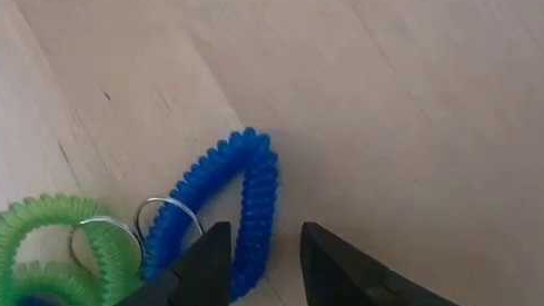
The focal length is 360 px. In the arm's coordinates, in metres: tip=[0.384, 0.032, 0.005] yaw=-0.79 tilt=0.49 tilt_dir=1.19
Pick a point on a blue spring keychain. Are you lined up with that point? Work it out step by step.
Blue spring keychain: pixel (236, 213)
Going straight down, the gripper lands at: (270, 247)
Gap right in the image ≈ -0.011 m
Gap up in the image ≈ 0.010 m
Image right, in the arm's axes = (cos(yaw), sin(yaw)) = (cos(-0.79), sin(-0.79)) = (0.704, -0.710)
Image up, in the arm's axes = (-sin(yaw), cos(yaw)) = (0.710, 0.704)
Move = gap right × image right + gap up × image up = -0.011 × (0.704, -0.710) + 0.010 × (0.710, 0.704) = (-0.001, 0.015) m
Goal = tip + move = (0.384, 0.032) + (-0.001, 0.015) = (0.383, 0.047) m
Distance to move = √((-0.001)² + 0.015²) = 0.015 m
Lined up (within 0.02 m)? 0.015 < 0.02, so yes
